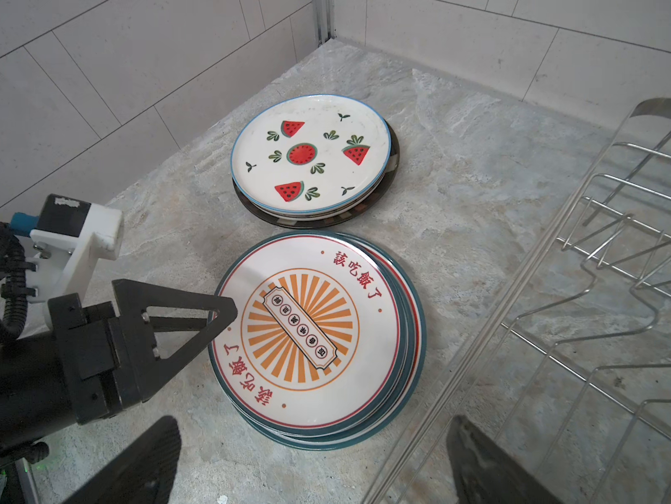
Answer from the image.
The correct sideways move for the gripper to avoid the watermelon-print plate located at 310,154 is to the left.
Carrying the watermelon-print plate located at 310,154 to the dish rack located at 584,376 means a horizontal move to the right in the frame.
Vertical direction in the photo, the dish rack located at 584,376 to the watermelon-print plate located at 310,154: up.
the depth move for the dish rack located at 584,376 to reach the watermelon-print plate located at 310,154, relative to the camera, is farther
